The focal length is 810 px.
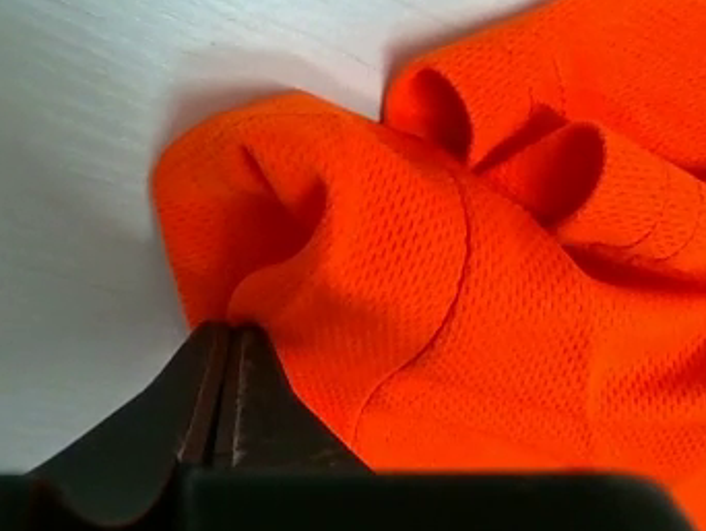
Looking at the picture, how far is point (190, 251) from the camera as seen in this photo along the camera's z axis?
0.486ft

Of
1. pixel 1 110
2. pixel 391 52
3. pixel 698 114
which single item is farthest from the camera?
pixel 698 114

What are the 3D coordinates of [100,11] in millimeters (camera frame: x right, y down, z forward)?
(-41, -41, 127)

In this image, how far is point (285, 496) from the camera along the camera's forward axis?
34mm

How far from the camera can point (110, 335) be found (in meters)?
0.16

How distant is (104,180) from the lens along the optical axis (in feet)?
0.47

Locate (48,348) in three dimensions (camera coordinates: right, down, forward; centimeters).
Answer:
(-6.1, 1.7, 15.8)

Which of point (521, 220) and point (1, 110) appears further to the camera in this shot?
point (521, 220)

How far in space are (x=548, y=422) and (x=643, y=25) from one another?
0.08 meters

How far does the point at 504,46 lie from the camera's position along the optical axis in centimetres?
15.0

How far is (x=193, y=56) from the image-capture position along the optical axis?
137 mm

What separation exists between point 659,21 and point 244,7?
8.0cm

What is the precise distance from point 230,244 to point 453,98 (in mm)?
49

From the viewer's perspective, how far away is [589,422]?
165 mm

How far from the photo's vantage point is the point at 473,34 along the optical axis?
154mm

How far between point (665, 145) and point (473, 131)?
4.7 centimetres

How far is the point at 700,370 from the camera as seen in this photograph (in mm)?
170

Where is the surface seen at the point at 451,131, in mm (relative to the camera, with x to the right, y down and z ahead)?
(18, -26, 157)

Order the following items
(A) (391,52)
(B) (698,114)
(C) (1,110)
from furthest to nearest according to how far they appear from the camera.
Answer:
(B) (698,114) > (A) (391,52) > (C) (1,110)

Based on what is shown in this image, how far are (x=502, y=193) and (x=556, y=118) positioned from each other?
0.02m

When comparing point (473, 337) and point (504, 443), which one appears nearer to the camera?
point (473, 337)

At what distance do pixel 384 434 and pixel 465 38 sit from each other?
3.01 inches
